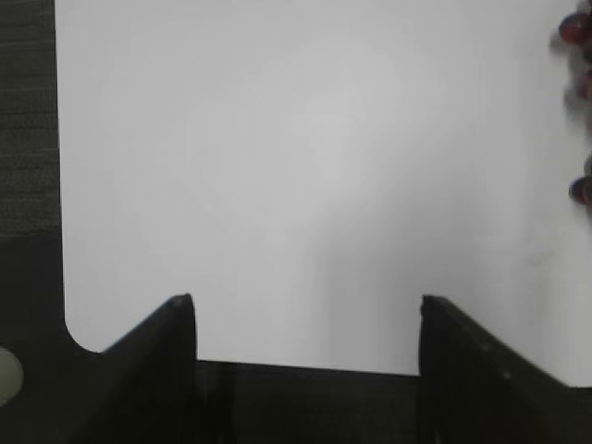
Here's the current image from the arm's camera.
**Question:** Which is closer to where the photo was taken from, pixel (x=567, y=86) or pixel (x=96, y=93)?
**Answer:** Pixel (x=567, y=86), I think.

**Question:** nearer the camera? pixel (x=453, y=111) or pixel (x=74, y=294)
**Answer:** Pixel (x=453, y=111), by the look of it.

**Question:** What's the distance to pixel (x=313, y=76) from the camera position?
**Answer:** 32.6 centimetres or so.

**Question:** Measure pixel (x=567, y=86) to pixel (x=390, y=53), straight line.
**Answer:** My estimate is 11.6 centimetres.

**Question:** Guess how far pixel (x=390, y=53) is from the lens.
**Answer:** Its depth is about 31.6 centimetres.

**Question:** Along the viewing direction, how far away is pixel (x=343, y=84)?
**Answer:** That's 32.3 centimetres.

